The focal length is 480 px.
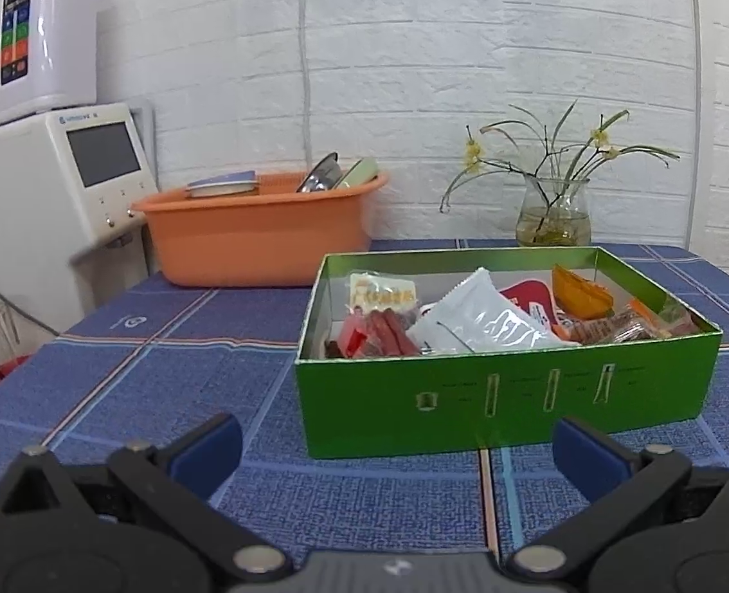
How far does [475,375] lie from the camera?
26.1cm

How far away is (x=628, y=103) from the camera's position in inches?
25.57

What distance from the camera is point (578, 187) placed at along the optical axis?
60.5 centimetres

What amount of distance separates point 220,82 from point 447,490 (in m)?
0.74

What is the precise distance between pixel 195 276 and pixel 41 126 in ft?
1.14

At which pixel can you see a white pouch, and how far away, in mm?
[481,319], 309 mm

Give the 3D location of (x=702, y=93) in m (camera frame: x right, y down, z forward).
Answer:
(0.563, -0.349, 0.606)

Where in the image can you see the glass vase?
(553, 213)

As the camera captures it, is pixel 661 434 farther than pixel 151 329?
No

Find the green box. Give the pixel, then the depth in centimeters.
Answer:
(506, 384), 26.2 centimeters

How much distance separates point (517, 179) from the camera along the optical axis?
72.8 cm

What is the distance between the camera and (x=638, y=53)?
614mm

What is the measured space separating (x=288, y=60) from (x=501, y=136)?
366 mm

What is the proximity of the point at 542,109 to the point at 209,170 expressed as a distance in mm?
571

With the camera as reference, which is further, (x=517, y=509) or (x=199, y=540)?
(x=517, y=509)

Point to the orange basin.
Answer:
[259, 236]

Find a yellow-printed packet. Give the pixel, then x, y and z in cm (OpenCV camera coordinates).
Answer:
[384, 294], at (1.6, -0.2, 37.5)

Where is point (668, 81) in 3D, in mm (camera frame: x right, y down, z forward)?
(498, -364, 620)

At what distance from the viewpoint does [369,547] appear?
0.711 feet

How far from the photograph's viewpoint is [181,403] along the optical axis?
34.8 centimetres

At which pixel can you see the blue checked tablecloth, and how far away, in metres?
[162,364], 0.409 metres

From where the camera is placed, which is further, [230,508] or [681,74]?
[681,74]

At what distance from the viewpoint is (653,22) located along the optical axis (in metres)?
0.59
